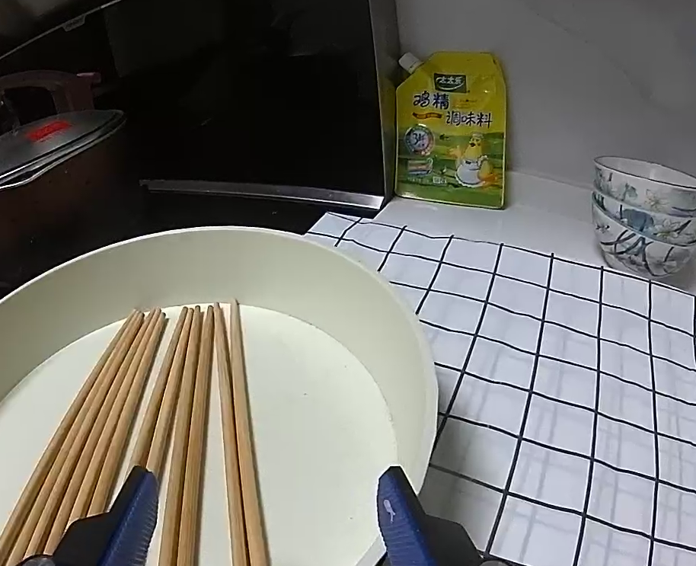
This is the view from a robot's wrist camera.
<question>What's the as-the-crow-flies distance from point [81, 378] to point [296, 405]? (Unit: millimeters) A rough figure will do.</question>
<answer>148 millimetres</answer>
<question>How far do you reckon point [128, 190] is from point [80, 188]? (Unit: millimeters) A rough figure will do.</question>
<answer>59 millimetres</answer>
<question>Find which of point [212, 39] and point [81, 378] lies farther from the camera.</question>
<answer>point [212, 39]</answer>
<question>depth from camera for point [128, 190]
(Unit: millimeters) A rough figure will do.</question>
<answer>370 millimetres</answer>
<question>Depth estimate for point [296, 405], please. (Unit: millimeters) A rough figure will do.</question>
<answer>243 millimetres</answer>
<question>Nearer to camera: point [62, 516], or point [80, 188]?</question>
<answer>point [62, 516]</answer>
